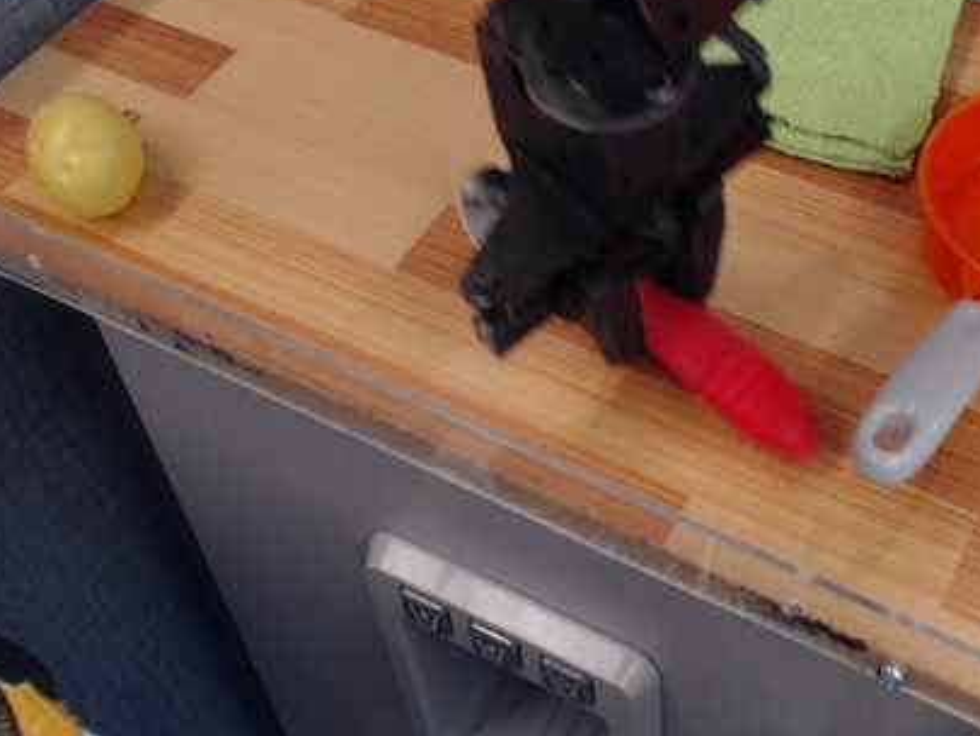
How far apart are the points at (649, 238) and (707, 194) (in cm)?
4.4
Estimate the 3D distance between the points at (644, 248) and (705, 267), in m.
0.03
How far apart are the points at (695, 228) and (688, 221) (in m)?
0.003
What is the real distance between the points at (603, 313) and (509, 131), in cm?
5.4
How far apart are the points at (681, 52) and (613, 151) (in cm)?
3.7
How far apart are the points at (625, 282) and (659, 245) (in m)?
0.04
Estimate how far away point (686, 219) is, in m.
0.40
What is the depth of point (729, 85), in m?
0.39
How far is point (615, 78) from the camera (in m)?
0.32
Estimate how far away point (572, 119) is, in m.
0.33
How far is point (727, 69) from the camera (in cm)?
39.5
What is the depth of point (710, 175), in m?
0.39
